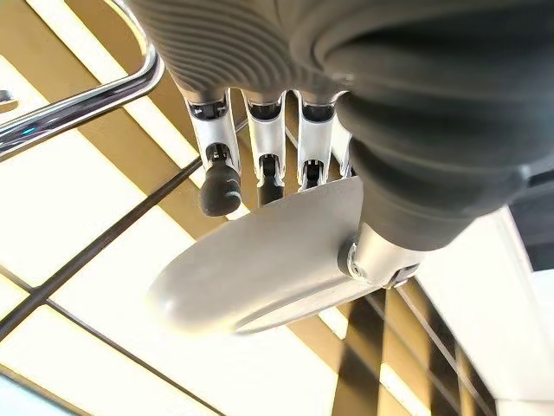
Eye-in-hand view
> Tell me which of point <250, 253> and point <508, 191> sits nearer to the lens. Format: JSON
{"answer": "point <508, 191>"}
> Give me the depth of point <389, 65>. I need it in inches. Format: JSON
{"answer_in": 1.7}
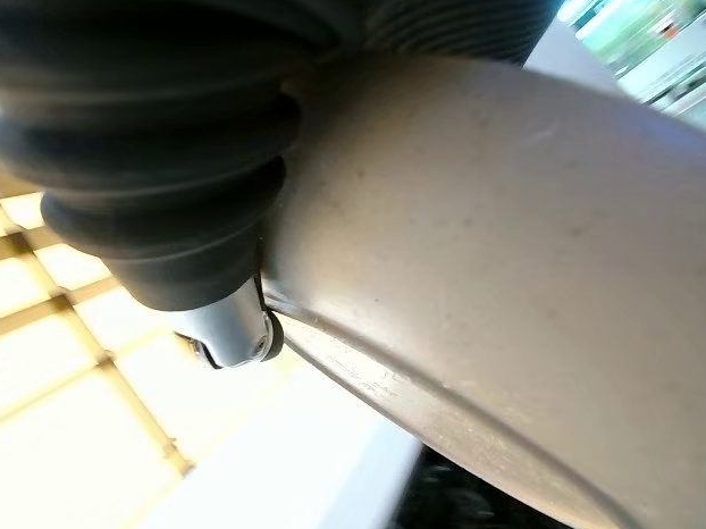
> Give me the depth of point <290, 183>. I need it in inches. Format: JSON
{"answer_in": 2.9}
